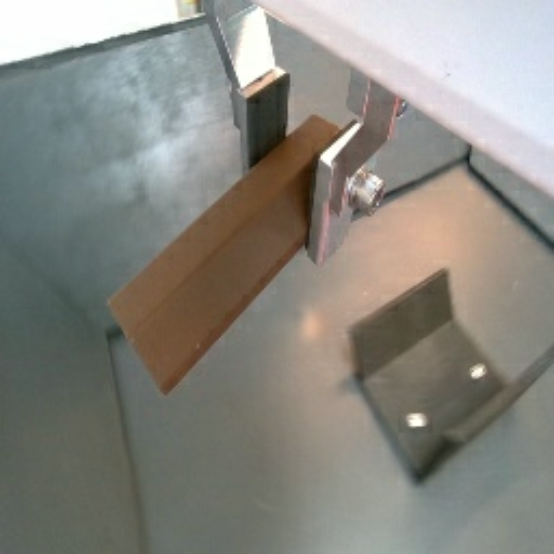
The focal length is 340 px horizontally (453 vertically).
Q1. What is the direct line distance between point (304,384) and point (254,61)? Give it in centimetres. Answer in JSON.
A1. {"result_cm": 23}

Q2. Of point (334,178) and point (535,464), which lies nearer to the camera? Answer in JSON.
A2. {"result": "point (334,178)"}

Q3. Point (332,386) is how far from the camera? Give it in centimetres. Answer in JSON.
A3. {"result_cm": 32}

Q4. Are the camera and point (304,384) more than 70 cm apart? Answer in JSON.
A4. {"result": false}

Q5. How much distance separates the camera from point (254,61)? Give it in centimetres. Answer in JSON.
A5. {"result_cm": 14}

Q6. Given point (156,78) and point (338,487), return the one farther from the camera. Answer in JSON.
A6. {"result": "point (156,78)"}

Q7. If you stretched a string from point (338,487) straight to point (156,78), how long would it be? Give it in centimetres. Answer in JSON.
A7. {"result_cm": 34}

